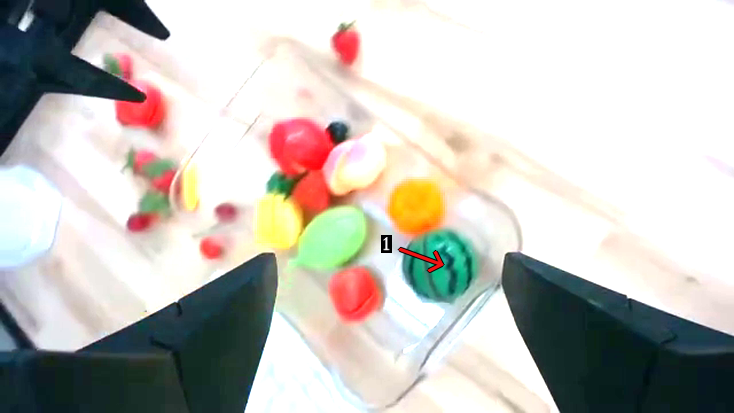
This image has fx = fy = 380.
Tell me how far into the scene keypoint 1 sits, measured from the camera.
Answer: Approximately 29.0 centimetres.
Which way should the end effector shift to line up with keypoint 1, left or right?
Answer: Right.
